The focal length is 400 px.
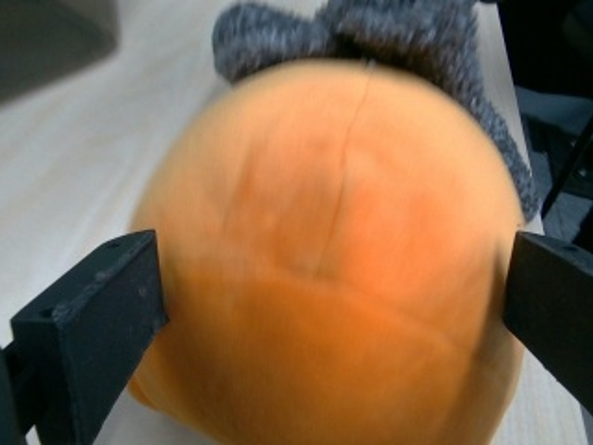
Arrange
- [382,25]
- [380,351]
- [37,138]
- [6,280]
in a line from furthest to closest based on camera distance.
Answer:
[37,138] > [6,280] > [382,25] > [380,351]

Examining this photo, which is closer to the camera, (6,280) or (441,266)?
(441,266)

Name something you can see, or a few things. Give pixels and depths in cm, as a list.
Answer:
- orange plush ball (330, 269): 8.6 cm

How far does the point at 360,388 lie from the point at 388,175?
0.047 meters

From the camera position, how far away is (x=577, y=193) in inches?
47.36

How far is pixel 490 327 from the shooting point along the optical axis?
3.72 inches

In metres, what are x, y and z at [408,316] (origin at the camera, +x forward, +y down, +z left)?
(0.087, 0.020, -0.024)

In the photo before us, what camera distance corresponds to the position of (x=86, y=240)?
18.2 cm

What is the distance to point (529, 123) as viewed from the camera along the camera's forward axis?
1381 millimetres

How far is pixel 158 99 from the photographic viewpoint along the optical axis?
244 mm

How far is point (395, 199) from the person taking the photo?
9.0cm

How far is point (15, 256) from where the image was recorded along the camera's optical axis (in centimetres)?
17.3

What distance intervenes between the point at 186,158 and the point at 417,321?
0.070 metres

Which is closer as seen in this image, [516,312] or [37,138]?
[516,312]

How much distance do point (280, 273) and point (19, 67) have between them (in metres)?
0.249

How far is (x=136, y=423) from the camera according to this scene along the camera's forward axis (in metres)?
0.142

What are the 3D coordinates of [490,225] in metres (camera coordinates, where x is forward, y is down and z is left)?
(0.099, 0.001, -0.048)

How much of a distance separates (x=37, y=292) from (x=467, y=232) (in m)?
0.165
